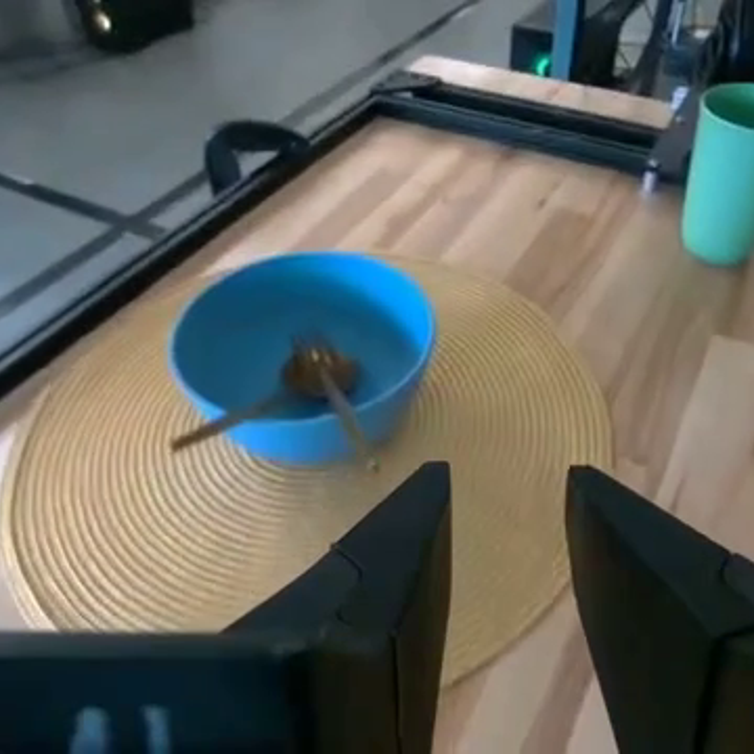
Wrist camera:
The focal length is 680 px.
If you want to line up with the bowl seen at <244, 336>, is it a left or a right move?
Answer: Left.
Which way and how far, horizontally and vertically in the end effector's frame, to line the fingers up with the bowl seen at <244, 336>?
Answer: 0.152 m left, 0.068 m down.
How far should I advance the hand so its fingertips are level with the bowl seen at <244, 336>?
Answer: 0.333 m.
